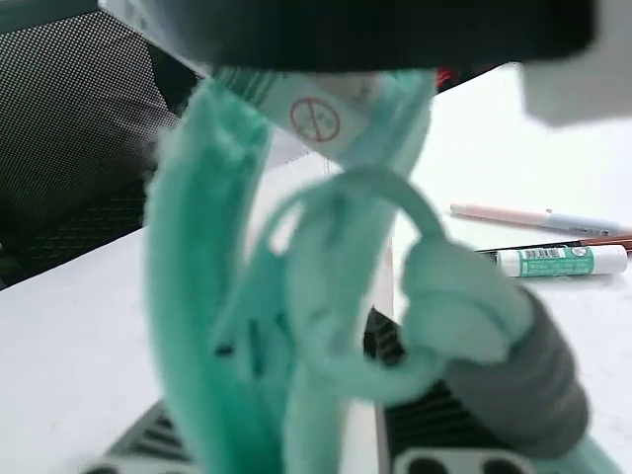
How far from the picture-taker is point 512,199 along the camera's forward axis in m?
0.390

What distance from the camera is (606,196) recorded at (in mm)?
372

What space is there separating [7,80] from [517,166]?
63.1 cm

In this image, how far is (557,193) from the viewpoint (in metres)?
0.386

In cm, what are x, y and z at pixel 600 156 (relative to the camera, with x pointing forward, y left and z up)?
(42.2, -26.7, 7.7)

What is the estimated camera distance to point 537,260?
31.2 centimetres

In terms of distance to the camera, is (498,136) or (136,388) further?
(498,136)

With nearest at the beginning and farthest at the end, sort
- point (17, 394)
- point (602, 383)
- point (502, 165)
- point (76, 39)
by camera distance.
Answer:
point (602, 383)
point (17, 394)
point (502, 165)
point (76, 39)

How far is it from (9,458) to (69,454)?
0.044 metres

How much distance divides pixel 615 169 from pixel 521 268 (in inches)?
6.78

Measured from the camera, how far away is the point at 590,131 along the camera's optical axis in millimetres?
463

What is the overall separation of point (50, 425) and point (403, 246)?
285 millimetres

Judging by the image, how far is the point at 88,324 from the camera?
37.1 cm

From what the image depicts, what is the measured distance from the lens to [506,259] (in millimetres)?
320

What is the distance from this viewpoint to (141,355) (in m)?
0.330

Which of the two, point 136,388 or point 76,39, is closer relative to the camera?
point 136,388

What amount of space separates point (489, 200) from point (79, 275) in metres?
0.389

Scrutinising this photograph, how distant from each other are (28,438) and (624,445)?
348 mm

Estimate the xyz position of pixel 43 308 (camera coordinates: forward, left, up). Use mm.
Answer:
(401, 245, -63)

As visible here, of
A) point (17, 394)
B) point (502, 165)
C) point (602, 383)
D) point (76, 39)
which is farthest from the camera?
point (76, 39)

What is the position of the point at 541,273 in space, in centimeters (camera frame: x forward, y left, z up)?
(31.1, -15.6, -2.4)

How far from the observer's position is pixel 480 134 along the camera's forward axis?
0.501 metres

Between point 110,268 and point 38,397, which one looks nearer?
point 38,397
